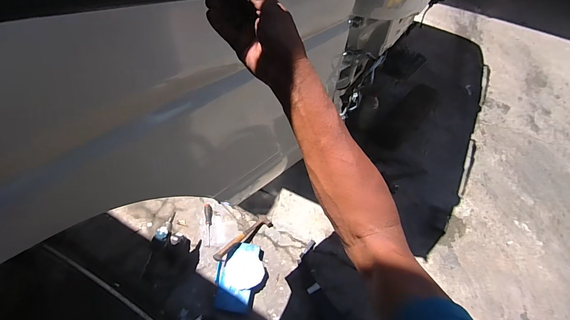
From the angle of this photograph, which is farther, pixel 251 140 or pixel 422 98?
pixel 422 98

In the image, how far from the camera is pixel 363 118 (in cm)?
168.0

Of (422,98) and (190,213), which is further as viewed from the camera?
(422,98)

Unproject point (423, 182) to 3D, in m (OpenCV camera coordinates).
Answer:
(0.766, 0.125, 1.660)

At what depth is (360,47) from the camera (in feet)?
2.952

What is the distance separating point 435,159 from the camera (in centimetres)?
173.4

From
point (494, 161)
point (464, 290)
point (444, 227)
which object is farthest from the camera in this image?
point (494, 161)

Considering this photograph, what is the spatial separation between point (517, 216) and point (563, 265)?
268mm

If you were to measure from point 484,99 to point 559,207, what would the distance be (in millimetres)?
791

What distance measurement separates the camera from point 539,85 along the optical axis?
206.4 cm

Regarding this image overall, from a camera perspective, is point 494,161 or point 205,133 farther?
point 494,161

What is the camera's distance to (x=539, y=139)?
72.06 inches

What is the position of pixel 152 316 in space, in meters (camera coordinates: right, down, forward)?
(-0.575, 0.679, 1.302)

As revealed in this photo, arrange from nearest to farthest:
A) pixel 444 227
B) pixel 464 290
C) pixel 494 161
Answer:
pixel 464 290 < pixel 444 227 < pixel 494 161

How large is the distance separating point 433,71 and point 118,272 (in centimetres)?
215.6

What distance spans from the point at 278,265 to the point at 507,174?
1374 millimetres

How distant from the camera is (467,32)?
2.378 metres

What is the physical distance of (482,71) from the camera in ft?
7.088

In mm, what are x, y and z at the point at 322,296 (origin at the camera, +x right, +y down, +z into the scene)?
(164, 598, 1319)

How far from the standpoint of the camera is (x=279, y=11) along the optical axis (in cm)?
35.5

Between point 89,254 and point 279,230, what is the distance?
900mm

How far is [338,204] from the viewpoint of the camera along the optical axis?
38.8 cm

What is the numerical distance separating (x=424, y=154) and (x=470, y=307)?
79.6 cm
